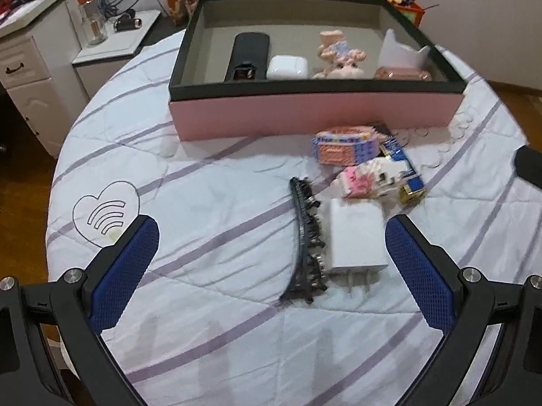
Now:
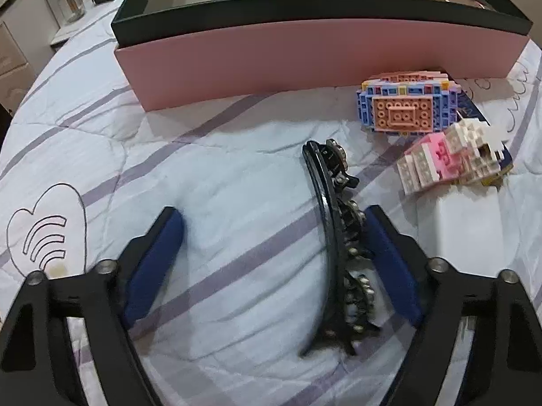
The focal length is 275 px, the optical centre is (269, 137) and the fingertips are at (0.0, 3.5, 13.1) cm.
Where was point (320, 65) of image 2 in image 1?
[294, 121]
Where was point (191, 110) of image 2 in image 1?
[211, 143]
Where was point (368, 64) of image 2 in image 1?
[325, 121]
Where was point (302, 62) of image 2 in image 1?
[283, 119]
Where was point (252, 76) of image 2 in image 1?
[251, 125]
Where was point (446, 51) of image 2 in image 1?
[389, 110]
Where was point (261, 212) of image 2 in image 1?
[250, 203]
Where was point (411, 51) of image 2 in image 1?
[361, 111]
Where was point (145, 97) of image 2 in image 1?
[182, 132]
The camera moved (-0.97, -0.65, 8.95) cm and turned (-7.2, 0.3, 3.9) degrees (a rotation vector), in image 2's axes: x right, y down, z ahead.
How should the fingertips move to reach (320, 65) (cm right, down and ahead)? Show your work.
Same point in image 1: (294, 121)
Lens distortion: too large to triangulate
Depth ~ 14.0 cm
Right of the camera ~ 2.7 cm
Down from the camera ~ -3.8 cm
Offset = (right, down, depth) - fingertips = (2.7, -3.8, 14.0) - (0.0, 3.5, 13.1) = (2.7, -7.3, 0.9) cm
Between the fingers? no
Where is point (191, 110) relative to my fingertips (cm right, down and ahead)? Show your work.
Same point in image 1: (211, 143)
Lens distortion: small
With the camera's turn undone = (211, 143) rotated by (7.2, -0.3, -3.9) degrees = (209, 112)
Shift in x = 209 - 191 = 18 px
Pixels from centre = 209 - 269 = -60 px
Depth = (focal length * move right - pixels from centre * move ahead) / shift = (275 * (-0.97) - (-60) * 8.95) / 18 = (-266.75 - (-537)) / 18 = 270.25 / 18 = 15.0 cm
Right of the camera = (x - centre x) * depth / focal length = (191 - 269) * 15.0 / 275 = -4.3 cm
Down from the camera = (y - centre y) * depth / focal length = (110 - 137) * 15.0 / 275 = -1.5 cm
Offset = (right, down, depth) - fingertips = (-4.3, -1.5, 15.0) - (0.0, 3.5, 13.1) = (-4.3, -5.0, 1.9) cm
Between the fingers? no
